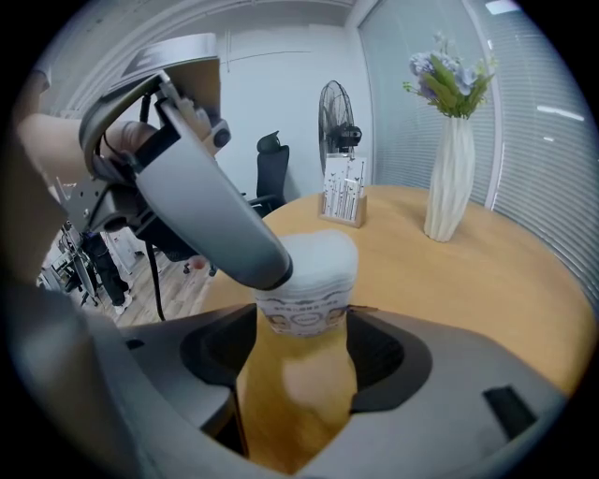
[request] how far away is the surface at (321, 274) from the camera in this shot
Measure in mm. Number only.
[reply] 77
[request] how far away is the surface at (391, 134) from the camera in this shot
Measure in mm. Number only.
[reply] 907
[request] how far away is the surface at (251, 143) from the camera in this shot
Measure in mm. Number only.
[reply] 1285
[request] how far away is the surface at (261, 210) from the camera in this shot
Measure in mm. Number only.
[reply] 1022
